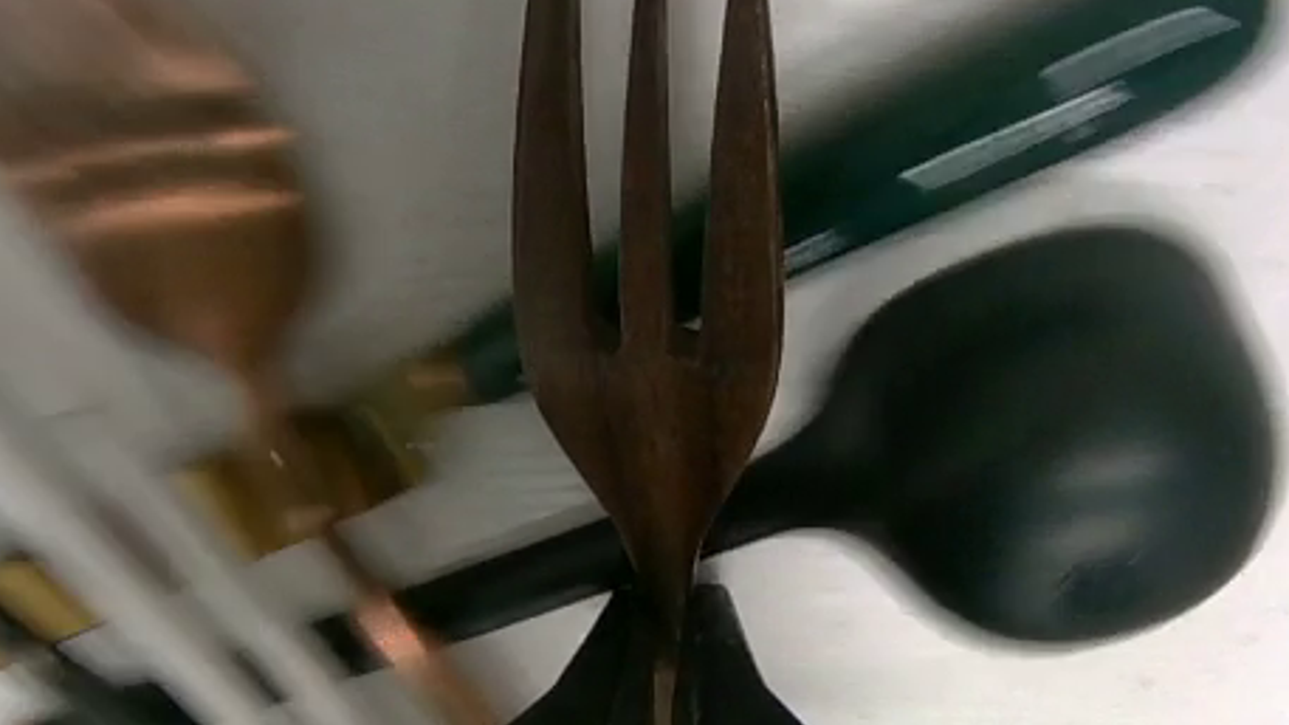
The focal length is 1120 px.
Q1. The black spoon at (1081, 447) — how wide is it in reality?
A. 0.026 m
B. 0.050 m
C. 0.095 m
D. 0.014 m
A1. B

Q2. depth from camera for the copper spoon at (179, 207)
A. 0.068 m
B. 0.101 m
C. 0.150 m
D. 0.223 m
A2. B

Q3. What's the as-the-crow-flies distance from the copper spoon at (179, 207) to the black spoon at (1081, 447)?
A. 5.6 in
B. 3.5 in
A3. B

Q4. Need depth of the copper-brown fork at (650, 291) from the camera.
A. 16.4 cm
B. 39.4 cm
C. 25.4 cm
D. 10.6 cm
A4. D

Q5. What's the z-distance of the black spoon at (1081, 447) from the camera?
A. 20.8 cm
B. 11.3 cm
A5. B

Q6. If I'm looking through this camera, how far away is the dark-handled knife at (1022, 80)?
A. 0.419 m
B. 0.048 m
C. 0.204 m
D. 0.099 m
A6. D

